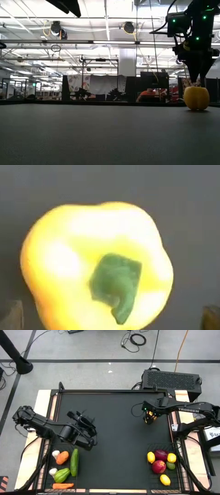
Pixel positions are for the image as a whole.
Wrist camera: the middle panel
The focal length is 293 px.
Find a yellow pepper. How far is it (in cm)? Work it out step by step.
Location: (95, 273)
Edges: (32, 294), (161, 243)
Span in pixels = sqrt((161 - 32)**2 + (294 - 243)**2) = 139 px
Real span ~ 6.7 cm
Distance from the camera = focal length * real span / span in pixels = 293 * 6.7 / 139 = 14.1 cm
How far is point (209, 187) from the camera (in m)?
0.225
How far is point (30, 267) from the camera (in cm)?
13.8
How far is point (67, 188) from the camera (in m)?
0.200
